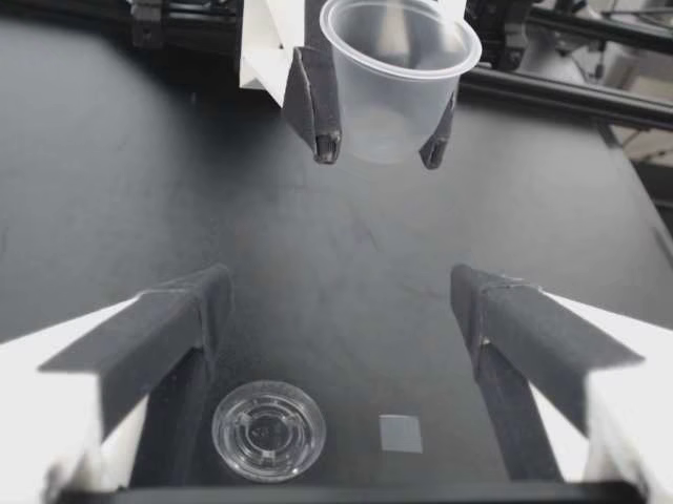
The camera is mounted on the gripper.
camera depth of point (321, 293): 35.3 centimeters.
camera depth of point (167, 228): 36.1 centimeters.
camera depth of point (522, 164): 48.9 centimeters.
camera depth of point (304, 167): 42.7 centimeters.
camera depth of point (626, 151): 57.9 centimeters.
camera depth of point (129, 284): 32.8 centimeters.
